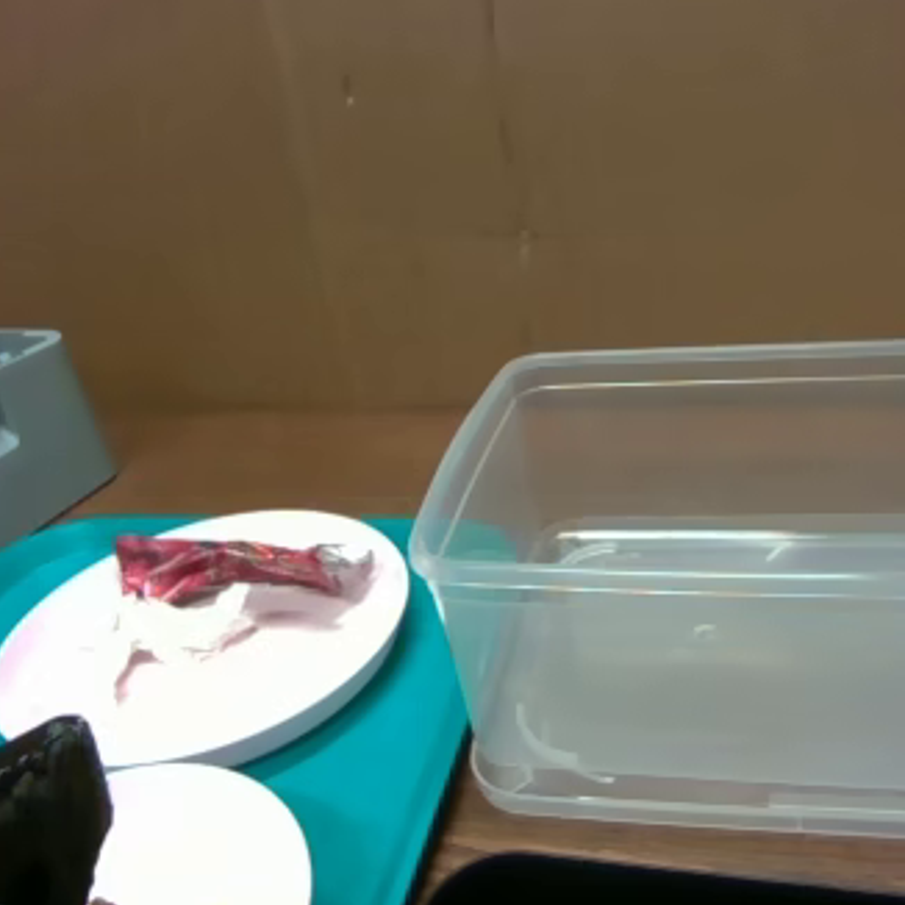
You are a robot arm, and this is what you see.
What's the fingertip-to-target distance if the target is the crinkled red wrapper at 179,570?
15.5 in.
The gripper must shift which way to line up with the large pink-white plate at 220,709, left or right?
Hmm, left.
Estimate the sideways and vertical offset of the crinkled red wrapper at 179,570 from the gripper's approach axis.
The alignment correction needed for the crinkled red wrapper at 179,570 in gripper coordinates is 7.0 in left and 6.9 in down.
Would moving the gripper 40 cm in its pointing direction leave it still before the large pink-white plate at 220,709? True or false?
False
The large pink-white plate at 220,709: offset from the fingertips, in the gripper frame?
It's 5.2 in left, 7.5 in down and 8.8 in forward in the gripper's frame.
